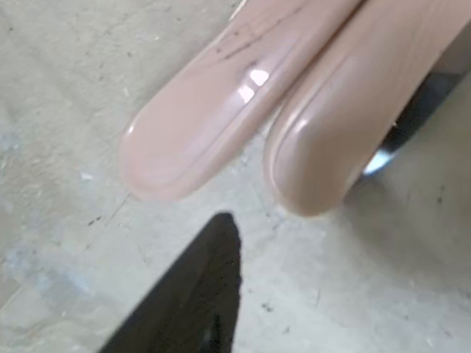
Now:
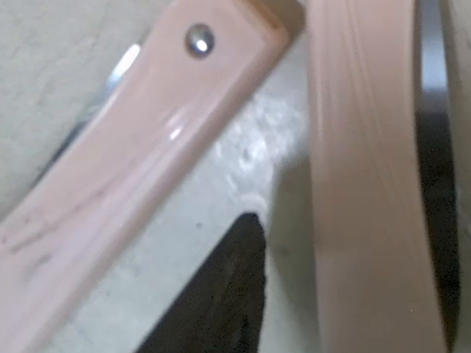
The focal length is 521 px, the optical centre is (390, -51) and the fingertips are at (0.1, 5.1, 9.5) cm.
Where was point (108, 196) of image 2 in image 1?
[305, 12]
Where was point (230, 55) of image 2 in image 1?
out of view
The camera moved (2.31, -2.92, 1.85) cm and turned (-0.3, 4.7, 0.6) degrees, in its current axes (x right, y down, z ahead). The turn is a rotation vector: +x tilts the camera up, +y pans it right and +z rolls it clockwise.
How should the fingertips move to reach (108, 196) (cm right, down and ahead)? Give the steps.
Same point in image 1: (305, 12)
Lens distortion: small
Without the rotation = (305, 12) rotated by (0.3, -4.7, -0.6) degrees = (261, 11)
Disparity in y = 11 - 196 = -185 px
Pixels from centre = 11 - (-51) = 62 px
Depth = (focal length × move down - pixels from centre × move ahead) / disparity = (521 × (-2.92) - 62 × 1.85) / (-185) = (-1521.32 - 114.7) / (-185) = -1636.02 / (-185) = 8.8 cm
Right of the camera ≈ -4.8 cm
Down from the camera ≈ 3.9 cm
From the fingertips = (right, down, depth) - fingertips = (-4.8, 3.9, 8.8) - (0.1, 5.1, 9.5) = (-4.9, -1.2, -0.7) cm
If I closed now, would that point be between the fingertips? maybe
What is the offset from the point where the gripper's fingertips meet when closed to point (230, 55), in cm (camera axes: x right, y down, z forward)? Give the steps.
Same point in image 1: out of view, so can't triangulate
Depth ≈ 9.5 cm
Right of the camera = (x - centre x) × depth / focal length = (230 - 390) × 9.5 / 521 = -2.9 cm
Down from the camera = (y - centre y) × depth / focal length = (55 - (-51)) × 9.5 / 521 = 1.9 cm
From the fingertips = (right, down, depth) - fingertips = (-2.9, 1.9, 9.5) - (0.1, 5.1, 9.5) = (-3.0, -3.2, 0.0) cm
If I closed now, would that point be between the fingertips? no
